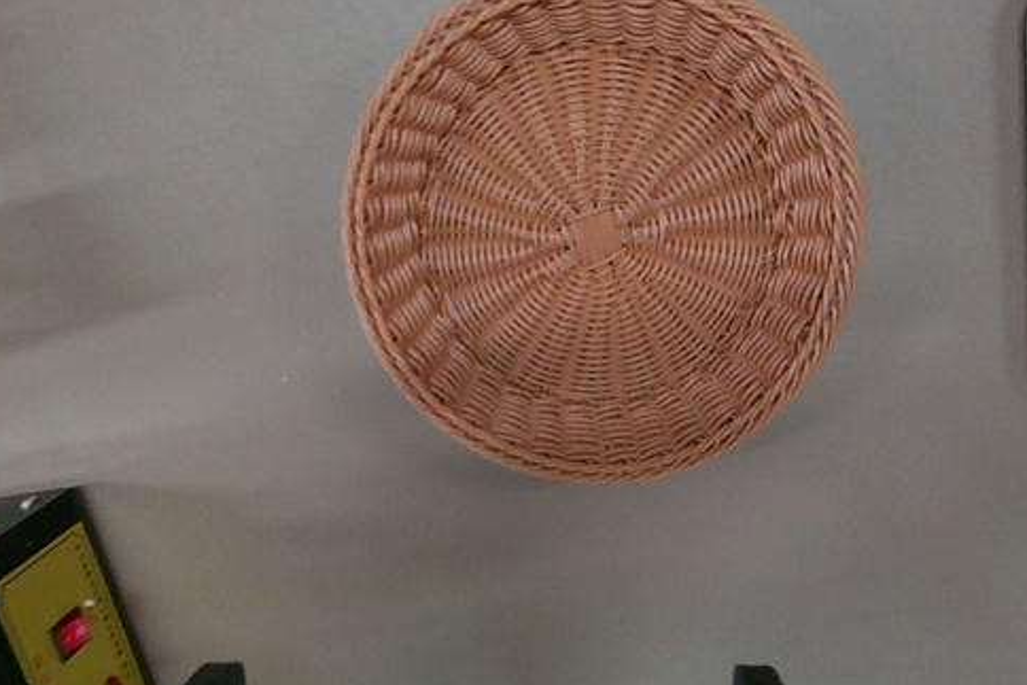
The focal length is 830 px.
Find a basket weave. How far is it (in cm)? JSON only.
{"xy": [605, 196], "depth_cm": 49.9}
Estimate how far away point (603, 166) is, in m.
0.49
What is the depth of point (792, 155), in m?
0.47
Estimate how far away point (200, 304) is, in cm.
54.5
